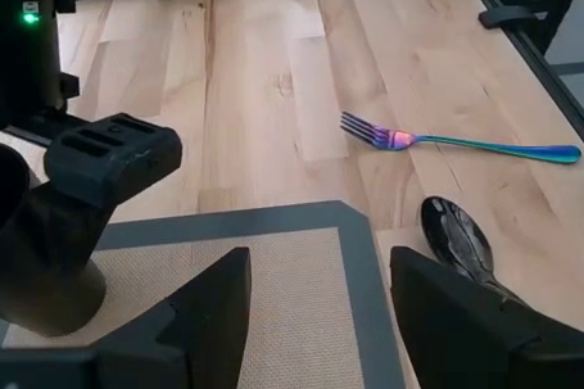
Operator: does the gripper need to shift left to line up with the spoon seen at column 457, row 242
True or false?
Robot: false
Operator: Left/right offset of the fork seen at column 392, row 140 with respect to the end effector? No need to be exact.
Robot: 84 mm to the right
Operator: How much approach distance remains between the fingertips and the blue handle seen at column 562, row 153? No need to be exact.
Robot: 246 mm
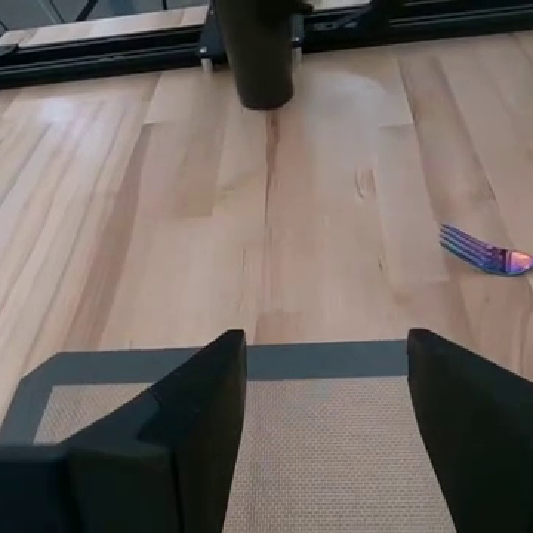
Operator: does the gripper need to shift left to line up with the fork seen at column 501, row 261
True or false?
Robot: false
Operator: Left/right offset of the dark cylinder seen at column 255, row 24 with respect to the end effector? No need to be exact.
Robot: 40 mm to the left
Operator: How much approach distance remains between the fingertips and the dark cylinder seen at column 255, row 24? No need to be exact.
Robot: 386 mm
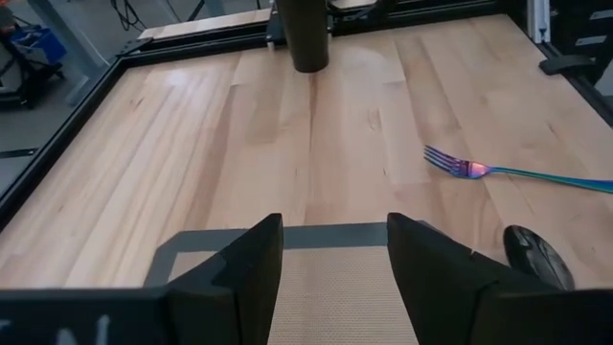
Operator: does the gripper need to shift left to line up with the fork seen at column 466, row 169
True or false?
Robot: false
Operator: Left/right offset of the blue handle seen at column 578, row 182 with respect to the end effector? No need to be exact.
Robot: 252 mm to the right
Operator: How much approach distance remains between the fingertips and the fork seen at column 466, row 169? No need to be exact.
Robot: 216 mm
